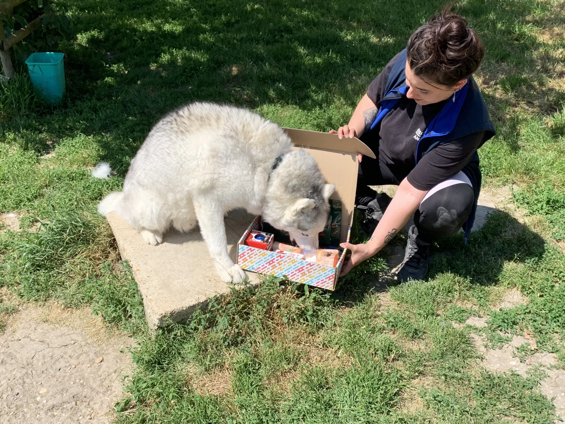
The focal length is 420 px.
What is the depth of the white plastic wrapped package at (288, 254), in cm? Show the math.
Opposite edges: (273, 250), (303, 257)
Real size ≈ 23.3 cm
Apparent size = √((303 - 273)² + (257 - 250)²) = 31 px
Depth = focal length × real size / apparent size = 420 × 23.3 / 31 = 315.7 cm
